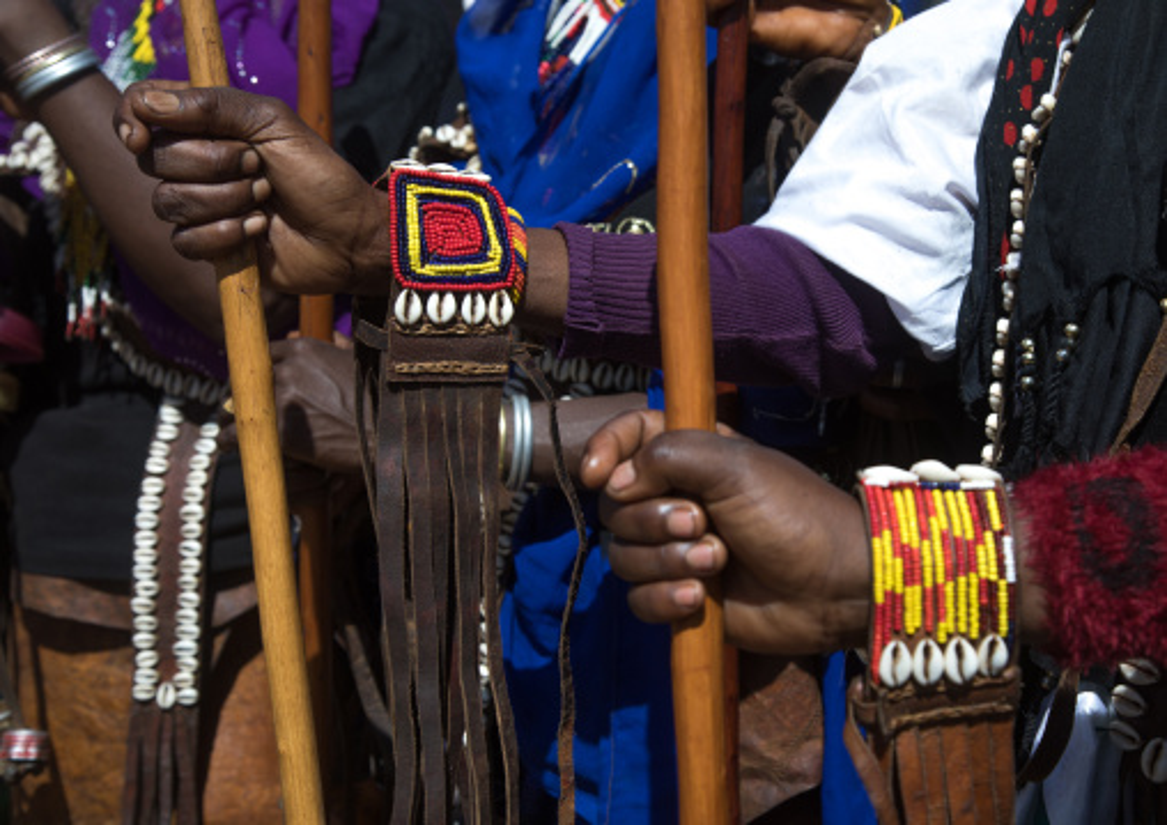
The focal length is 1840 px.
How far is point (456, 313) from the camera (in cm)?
91.6
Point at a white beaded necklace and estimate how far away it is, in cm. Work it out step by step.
Location: (1018, 240)
Opposite edges: (991, 465), (1092, 10)
Size in the image = sqrt((1092 - 991)^2 + (465 - 10)^2) = 466 px
Real size ≈ 24.9 cm
Depth = focal length * real size / size in the image = 1840 * 24.9 / 466 = 98.3 cm
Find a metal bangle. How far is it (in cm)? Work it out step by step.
Location: (56, 74)
Opposite edges: (17, 93), (95, 56)
Size in the image = sqrt((95 - 17)^2 + (93 - 56)^2) = 86 px
Real size ≈ 5.3 cm
Depth = focal length * real size / size in the image = 1840 * 5.3 / 86 = 113.4 cm
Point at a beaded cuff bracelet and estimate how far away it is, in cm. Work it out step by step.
Location: (940, 575)
Opposite edges: (933, 463), (949, 683)
Size in the image = sqrt((949 - 933)^2 + (683 - 463)^2) = 221 px
Real size ≈ 10.2 cm
Depth = focal length * real size / size in the image = 1840 * 10.2 / 221 = 84.9 cm
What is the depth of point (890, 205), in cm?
100.8
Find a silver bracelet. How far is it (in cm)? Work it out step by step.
Location: (520, 442)
Opposite edges: (518, 488), (522, 394)
Size in the image = sqrt((522 - 518)^2 + (488 - 394)^2) = 94 px
Real size ≈ 5.5 cm
Depth = focal length * real size / size in the image = 1840 * 5.5 / 94 = 107.7 cm
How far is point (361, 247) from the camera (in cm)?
93.0
